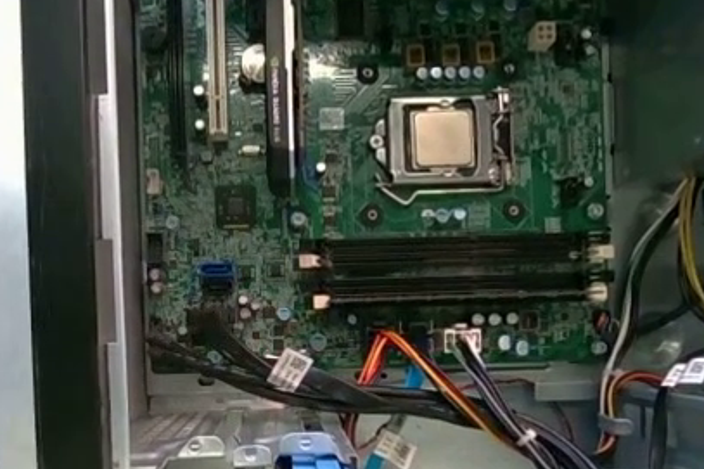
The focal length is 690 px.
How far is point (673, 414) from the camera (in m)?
0.301
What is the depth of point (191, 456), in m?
0.218
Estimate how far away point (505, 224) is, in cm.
35.9
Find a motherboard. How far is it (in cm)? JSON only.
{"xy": [374, 153], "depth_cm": 35.7}
